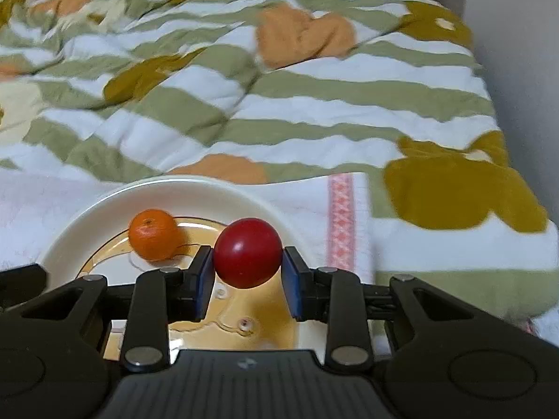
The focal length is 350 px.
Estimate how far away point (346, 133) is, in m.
0.52
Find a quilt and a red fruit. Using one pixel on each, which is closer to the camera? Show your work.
Quilt: pixel (240, 92), depth ≈ 63.2 cm
Red fruit: pixel (248, 251), depth ≈ 13.4 cm
Comparison: 13.4 < 63.2
Closer to the camera: red fruit
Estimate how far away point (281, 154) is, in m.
0.50
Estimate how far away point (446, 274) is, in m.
0.32
